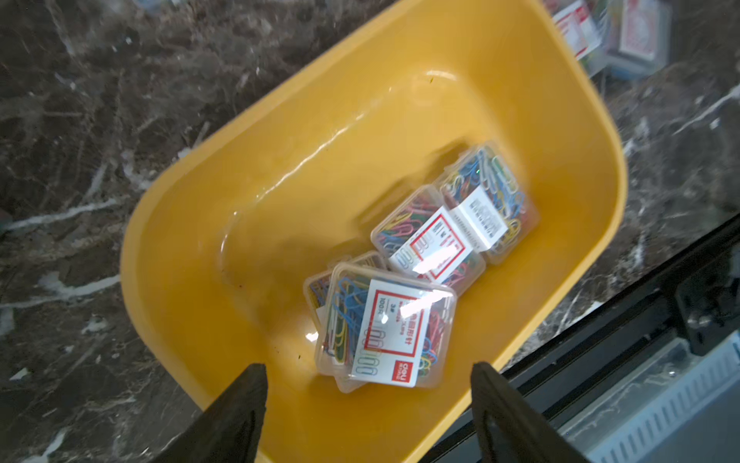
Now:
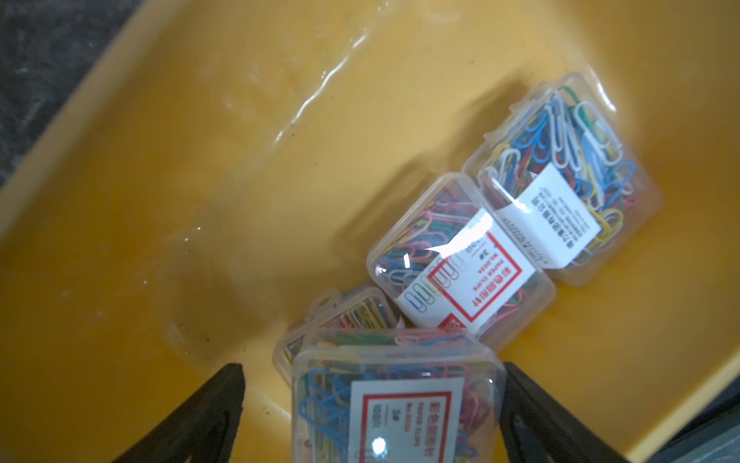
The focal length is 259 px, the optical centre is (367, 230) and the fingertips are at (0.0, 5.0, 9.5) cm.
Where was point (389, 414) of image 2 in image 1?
[388, 307]
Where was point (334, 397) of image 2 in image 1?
[353, 296]
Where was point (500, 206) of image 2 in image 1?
[452, 207]
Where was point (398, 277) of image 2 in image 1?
[390, 248]
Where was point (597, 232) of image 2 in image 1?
[506, 230]
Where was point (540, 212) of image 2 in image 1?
[474, 212]
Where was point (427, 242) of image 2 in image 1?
[410, 225]
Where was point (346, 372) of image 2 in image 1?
[362, 284]
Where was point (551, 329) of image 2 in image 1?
[483, 292]
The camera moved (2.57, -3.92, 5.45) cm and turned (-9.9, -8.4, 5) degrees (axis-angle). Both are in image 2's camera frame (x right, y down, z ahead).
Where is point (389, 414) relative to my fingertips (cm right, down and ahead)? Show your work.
Match in image 1: (388, 307)
Lens distortion: small
Without the rotation = (388, 307) rotated by (9.9, 8.4, -5) degrees = (430, 258)
Shift in y = 258 - 414 = -156 px
Pixels from centre = 258 - 230 = 28 px
Depth = (focal length · move down - pixels from centre · move ahead) / shift = (259 · (-3.92) - 28 · 5.45) / (-156) = (-1015.28 - 152.6) / (-156) = -1167.88 / (-156) = 7.5 cm
Right of the camera ≈ 0.6 cm
Down from the camera ≈ 5.0 cm
From the fingertips = (right, down, depth) - fingertips = (0.6, 5.0, 7.5) - (0.0, 5.0, 9.5) = (0.6, 0.0, -2.0) cm
If I closed now, would that point be between the fingertips? yes
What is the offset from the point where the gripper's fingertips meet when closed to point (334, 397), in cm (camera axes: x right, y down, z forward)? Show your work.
Match in image 1: (353, 296)
Lens distortion: small
Without the rotation = (353, 296) rotated by (9.9, 8.4, -5) degrees = (395, 249)
Shift in y = 249 - 397 = -148 px
Pixels from centre = 249 - 230 = 19 px
Depth = (focal length · move down - pixels from centre · move ahead) / shift = (259 · (-3.92) - 19 · 5.45) / (-148) = (-1015.28 - 103.55) / (-148) = -1118.83 / (-148) = 7.6 cm
Right of the camera ≈ -1.0 cm
Down from the camera ≈ 4.6 cm
From the fingertips = (right, down, depth) - fingertips = (-1.0, 4.6, 7.6) - (0.0, 5.0, 9.5) = (-1.0, -0.4, -1.9) cm
If I closed now, would that point be between the fingertips? maybe
